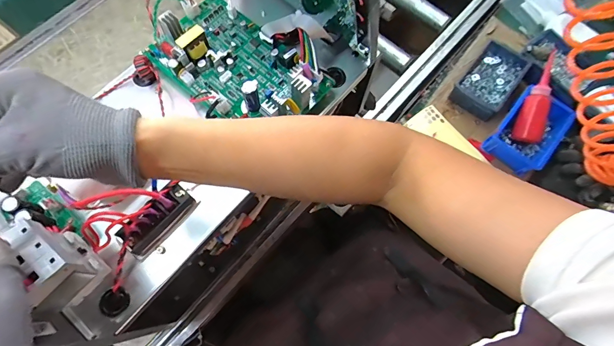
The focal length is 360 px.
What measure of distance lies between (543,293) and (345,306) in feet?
1.216

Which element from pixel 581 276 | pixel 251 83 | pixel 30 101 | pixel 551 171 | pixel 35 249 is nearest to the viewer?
pixel 581 276

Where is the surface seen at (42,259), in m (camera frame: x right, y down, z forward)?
(-0.200, 0.065, 0.270)

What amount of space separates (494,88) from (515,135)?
0.341 ft

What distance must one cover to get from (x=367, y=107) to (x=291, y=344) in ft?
1.361

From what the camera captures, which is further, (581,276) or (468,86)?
(468,86)

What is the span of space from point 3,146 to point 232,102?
0.791 ft

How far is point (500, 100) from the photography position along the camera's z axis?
2.240 ft

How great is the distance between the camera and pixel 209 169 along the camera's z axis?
0.874 feet

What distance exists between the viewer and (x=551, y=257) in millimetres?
211

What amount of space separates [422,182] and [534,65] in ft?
2.071

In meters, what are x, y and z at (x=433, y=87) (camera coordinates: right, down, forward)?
(0.257, -0.173, 0.725)

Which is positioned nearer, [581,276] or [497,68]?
[581,276]

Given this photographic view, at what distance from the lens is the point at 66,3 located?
0.804 metres

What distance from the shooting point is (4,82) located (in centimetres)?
22.0

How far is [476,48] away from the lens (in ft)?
2.432

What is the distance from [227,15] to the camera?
0.459 metres

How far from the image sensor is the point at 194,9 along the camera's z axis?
445 mm

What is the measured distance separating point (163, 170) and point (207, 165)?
0.031 meters

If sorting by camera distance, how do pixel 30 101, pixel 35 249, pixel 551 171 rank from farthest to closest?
pixel 551 171 > pixel 35 249 > pixel 30 101

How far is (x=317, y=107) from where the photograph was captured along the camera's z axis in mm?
449

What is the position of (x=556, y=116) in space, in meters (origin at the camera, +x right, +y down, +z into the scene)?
(0.471, -0.106, 0.674)

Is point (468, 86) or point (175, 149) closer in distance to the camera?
point (175, 149)
